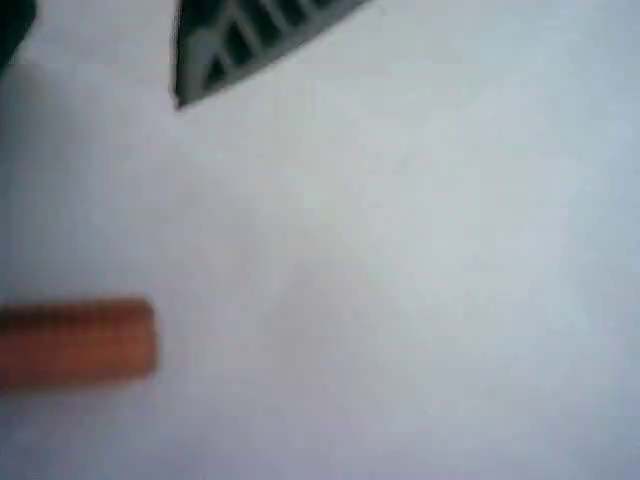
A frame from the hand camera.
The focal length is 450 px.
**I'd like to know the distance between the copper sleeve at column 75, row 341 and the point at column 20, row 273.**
3.4 cm

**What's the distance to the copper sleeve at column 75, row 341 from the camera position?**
15.7 cm

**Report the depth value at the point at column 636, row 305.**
15.8 cm

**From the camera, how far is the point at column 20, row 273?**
16.5 cm

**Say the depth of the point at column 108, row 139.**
14.5 cm

